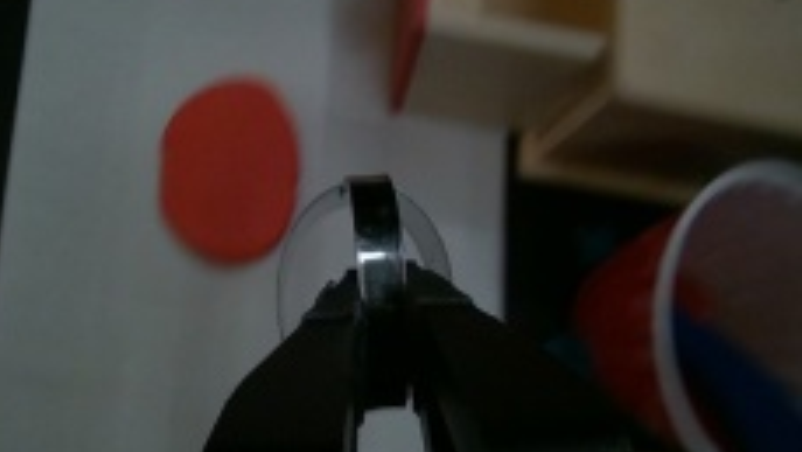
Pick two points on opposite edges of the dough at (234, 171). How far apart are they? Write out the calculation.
True span ≈ 6.9 cm
Edges: (164, 166), (297, 176)
Apparent span = √((297 − 164)² + (176 − 166)²) = 133 px
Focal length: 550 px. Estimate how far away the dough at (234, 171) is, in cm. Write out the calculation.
Distance = focal length × true span ÷ apparent span = 550 × 6.9 ÷ 133 = 28.5 cm
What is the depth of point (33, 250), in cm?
27.5
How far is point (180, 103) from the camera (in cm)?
29.4
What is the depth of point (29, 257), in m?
0.274
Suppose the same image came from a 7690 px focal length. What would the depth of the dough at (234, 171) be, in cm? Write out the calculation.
Distance = focal length × true span ÷ apparent span = 7690 × 6.9 ÷ 133 = 399.0 cm
